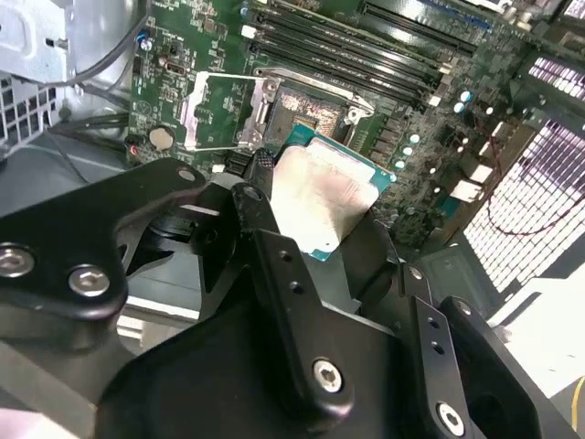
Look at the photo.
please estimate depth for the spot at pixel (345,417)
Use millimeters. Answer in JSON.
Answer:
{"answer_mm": 60}
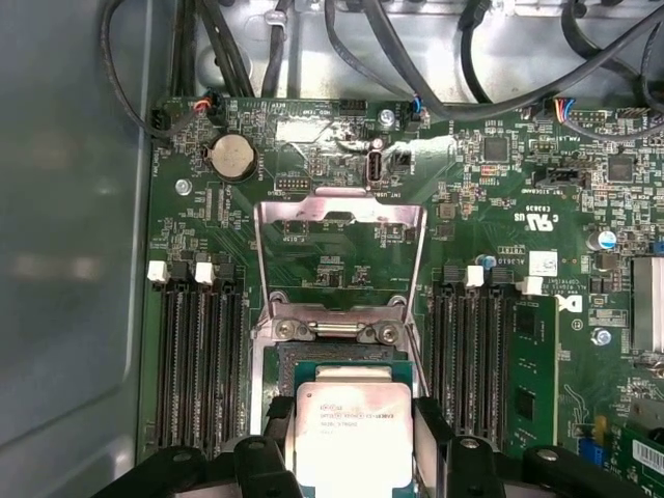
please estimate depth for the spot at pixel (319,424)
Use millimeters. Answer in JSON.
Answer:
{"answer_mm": 152}
